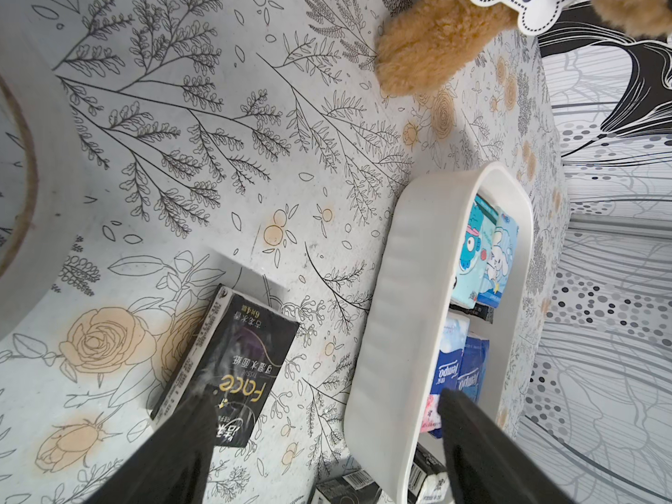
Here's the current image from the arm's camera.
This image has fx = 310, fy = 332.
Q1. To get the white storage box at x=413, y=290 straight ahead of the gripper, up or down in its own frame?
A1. down

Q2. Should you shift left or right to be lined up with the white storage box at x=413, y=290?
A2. right

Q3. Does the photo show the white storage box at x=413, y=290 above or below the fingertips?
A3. above

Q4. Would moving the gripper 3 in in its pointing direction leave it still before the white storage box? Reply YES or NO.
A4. YES

